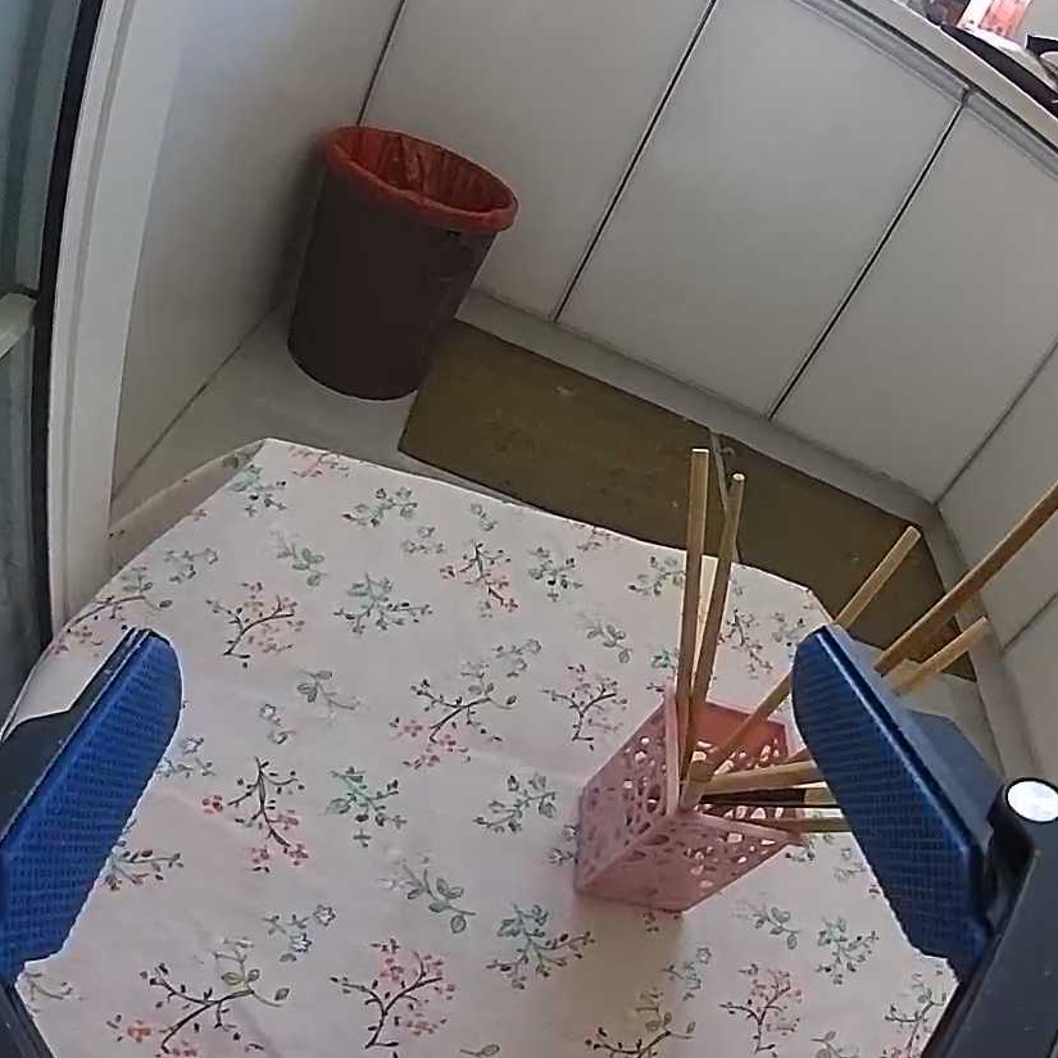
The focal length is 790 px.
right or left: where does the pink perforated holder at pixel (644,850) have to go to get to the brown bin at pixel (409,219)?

left

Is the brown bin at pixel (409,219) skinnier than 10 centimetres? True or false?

False.

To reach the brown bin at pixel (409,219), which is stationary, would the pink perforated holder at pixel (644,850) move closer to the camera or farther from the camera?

farther

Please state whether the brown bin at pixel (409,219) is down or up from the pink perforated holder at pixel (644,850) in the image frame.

up

